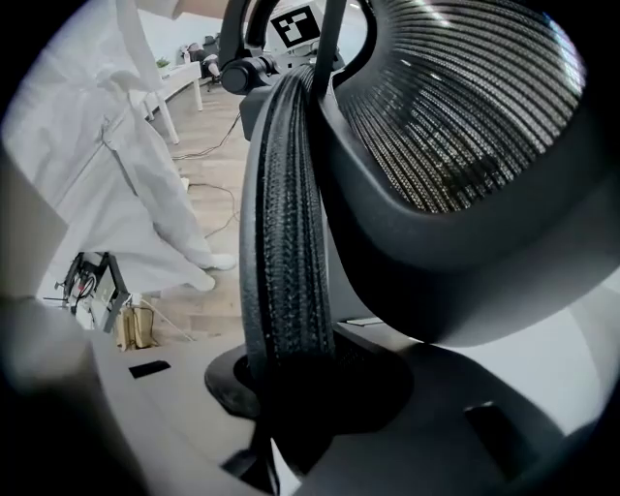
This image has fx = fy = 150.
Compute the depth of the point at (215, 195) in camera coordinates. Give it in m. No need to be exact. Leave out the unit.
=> 0.96
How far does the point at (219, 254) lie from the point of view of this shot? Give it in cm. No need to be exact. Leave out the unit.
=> 84
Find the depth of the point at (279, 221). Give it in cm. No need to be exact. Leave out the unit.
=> 7
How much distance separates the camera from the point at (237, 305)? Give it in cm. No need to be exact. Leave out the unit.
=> 80
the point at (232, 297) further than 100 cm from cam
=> no
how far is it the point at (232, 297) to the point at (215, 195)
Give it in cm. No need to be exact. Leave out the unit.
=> 77
